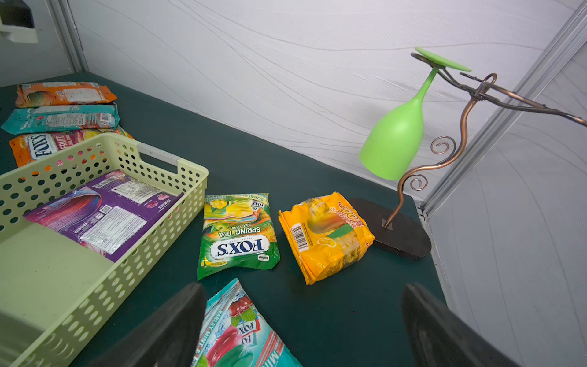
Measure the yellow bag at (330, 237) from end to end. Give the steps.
Physical size ≈ 14.8 cm
Opposite edges: (313, 197), (343, 267)
Size in pixels = sqrt((343 - 313)^2 + (267 - 197)^2) = 76 px
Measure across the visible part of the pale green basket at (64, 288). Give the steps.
Physical size ≈ 28.5 cm
Opposite edges: (104, 133), (104, 323)
Size in pixels = 323 - 133 = 190 px
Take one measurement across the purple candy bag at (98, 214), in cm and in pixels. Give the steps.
Physical size ≈ 14.6 cm
Opposite edges: (83, 246), (120, 170)
Size in pixels = sqrt((120 - 83)^2 + (246 - 170)^2) = 85 px
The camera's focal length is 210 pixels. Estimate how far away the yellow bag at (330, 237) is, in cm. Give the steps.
Depth = focal length * physical size / size in pixels = 210 * 14.8 / 76 = 40.9 cm
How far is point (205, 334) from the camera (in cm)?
26.0
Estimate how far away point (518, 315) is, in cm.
36.3
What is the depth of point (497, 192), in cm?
48.0
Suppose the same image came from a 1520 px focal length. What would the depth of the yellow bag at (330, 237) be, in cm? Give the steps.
Depth = focal length * physical size / size in pixels = 1520 * 14.8 / 76 = 296.0 cm
